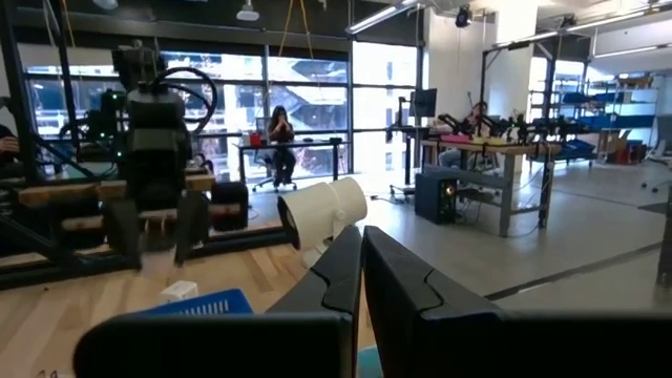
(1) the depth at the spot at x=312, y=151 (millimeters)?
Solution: Approximately 4654 mm.
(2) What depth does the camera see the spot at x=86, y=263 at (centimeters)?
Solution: Close to 63.3 cm.
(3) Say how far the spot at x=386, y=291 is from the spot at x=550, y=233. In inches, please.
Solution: 142.7 in or so.
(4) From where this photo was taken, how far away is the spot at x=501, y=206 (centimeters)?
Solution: It's 304.5 cm away.
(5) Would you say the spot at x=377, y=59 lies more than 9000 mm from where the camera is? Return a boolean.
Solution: false
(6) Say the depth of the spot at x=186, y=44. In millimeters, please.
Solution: That's 3934 mm.
